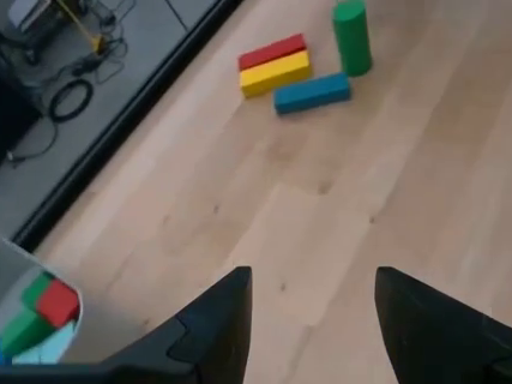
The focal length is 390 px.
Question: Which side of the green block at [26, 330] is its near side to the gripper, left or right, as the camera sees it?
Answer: right

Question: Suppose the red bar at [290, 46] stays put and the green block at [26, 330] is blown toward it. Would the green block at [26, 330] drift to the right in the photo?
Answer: yes

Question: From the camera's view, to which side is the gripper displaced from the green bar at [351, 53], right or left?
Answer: left

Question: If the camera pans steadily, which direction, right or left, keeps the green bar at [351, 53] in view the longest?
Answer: right

